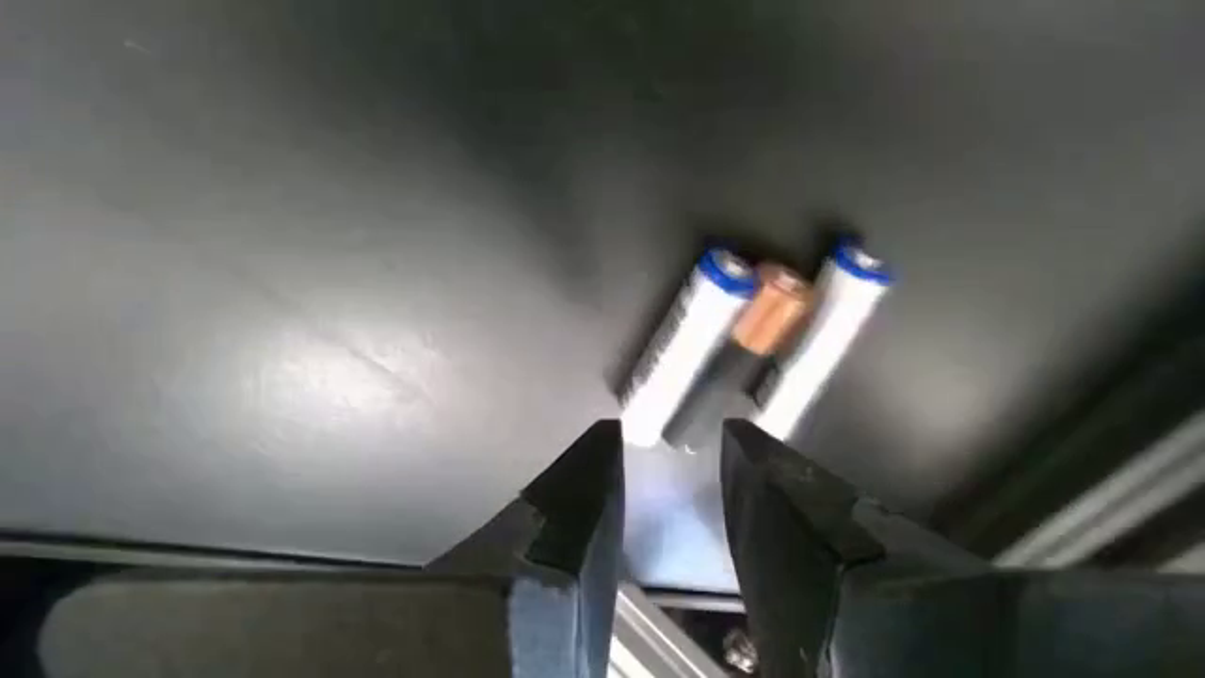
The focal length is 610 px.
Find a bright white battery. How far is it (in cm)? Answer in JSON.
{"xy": [722, 285], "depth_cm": 9.6}
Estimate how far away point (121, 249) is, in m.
0.096
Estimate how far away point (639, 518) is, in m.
0.157
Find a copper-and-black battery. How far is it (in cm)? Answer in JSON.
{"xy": [776, 311], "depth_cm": 10.1}
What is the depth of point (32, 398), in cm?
11.3
